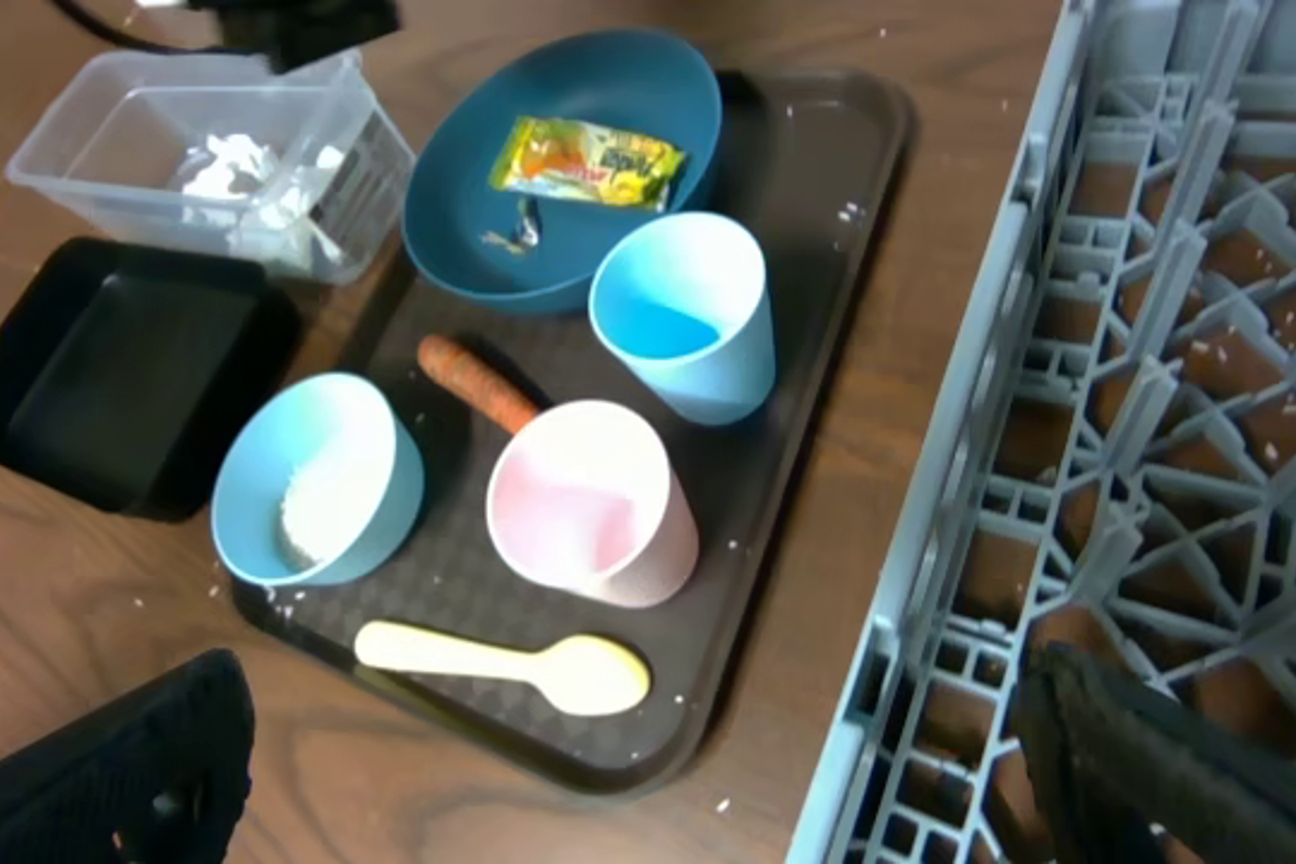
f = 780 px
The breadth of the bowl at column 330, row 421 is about five inches.
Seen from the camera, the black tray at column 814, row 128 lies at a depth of eighteen inches.
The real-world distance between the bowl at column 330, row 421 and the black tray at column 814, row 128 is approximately thirteen inches.
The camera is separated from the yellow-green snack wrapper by nineteen inches.
